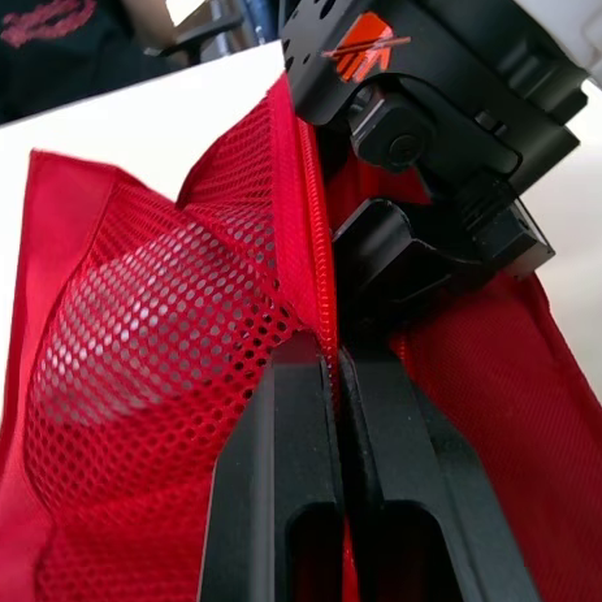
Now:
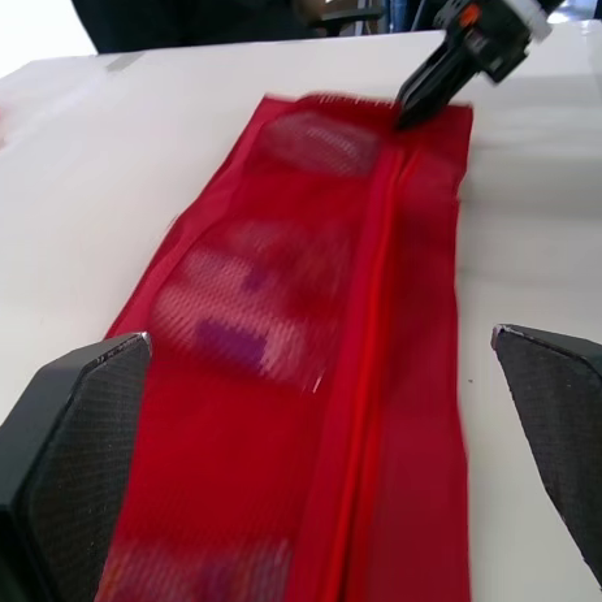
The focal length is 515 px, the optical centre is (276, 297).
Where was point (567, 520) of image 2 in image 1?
on the gripper
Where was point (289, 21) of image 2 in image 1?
[135, 55]
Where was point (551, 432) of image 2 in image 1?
on the gripper
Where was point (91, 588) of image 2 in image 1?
on the gripper
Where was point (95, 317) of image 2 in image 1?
out of view
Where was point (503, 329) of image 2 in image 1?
on the gripper
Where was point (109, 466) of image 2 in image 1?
on the gripper
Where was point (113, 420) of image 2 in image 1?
on the gripper
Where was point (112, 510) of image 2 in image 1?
on the gripper
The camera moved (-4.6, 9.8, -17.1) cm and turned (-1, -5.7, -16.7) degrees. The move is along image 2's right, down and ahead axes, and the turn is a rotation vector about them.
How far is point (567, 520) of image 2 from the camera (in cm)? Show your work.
In image 1: it moves with the camera, so can't triangulate
Estimated depth ≈ 7.8 cm
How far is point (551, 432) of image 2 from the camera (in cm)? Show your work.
In image 1: it moves with the camera, so can't triangulate
Estimated depth ≈ 8.3 cm
